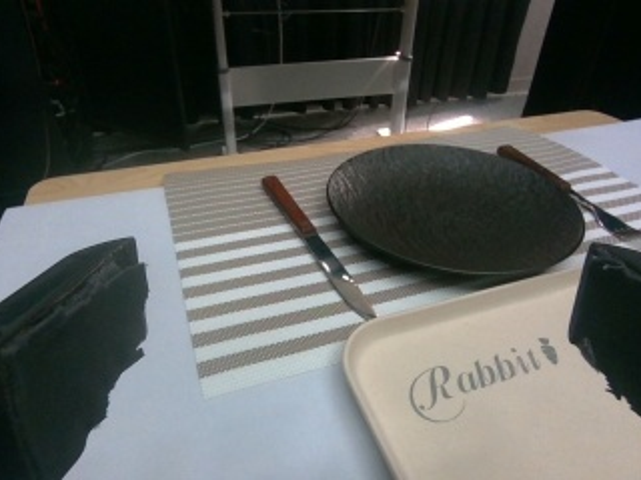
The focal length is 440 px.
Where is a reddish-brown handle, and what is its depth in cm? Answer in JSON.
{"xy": [273, 187], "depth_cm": 40.5}
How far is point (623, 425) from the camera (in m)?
0.221
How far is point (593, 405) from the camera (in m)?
0.230
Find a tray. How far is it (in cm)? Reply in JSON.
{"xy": [521, 419], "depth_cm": 22.2}
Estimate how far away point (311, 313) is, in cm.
28.5
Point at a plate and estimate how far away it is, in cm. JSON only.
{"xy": [447, 207], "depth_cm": 38.3}
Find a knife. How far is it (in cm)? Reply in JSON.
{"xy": [343, 285], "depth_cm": 30.5}
